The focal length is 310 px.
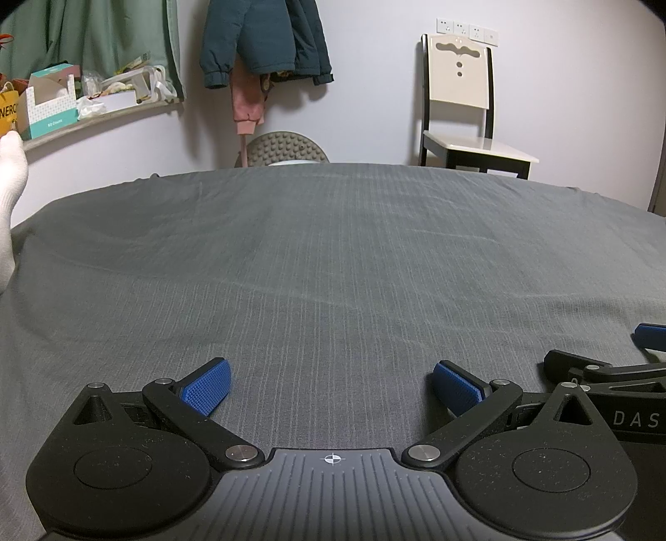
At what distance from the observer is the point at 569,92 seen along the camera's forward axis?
1344mm

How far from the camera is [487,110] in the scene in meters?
1.432

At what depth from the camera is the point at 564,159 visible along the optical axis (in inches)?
62.43

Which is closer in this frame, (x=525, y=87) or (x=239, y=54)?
(x=239, y=54)

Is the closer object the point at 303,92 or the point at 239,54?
the point at 239,54

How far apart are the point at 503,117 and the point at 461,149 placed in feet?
2.468

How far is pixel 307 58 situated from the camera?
3.619ft

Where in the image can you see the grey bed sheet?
[333,258]

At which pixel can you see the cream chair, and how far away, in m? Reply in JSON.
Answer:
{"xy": [462, 96], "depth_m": 1.390}

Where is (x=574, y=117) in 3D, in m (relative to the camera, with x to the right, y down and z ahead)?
(1.585, -1.166, 1.434)

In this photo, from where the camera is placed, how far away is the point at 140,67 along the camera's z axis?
30.24 inches

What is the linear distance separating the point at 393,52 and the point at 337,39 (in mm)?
287

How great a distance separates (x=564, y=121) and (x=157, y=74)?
7.236 ft

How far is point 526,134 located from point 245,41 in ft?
5.273

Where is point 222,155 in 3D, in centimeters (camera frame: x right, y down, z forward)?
(-52.3, -68.4, 141.3)

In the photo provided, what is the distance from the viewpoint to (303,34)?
3.426 feet

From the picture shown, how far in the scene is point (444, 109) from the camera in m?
1.446

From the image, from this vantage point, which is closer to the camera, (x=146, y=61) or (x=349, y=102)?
(x=146, y=61)

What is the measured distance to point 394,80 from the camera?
4.463 ft
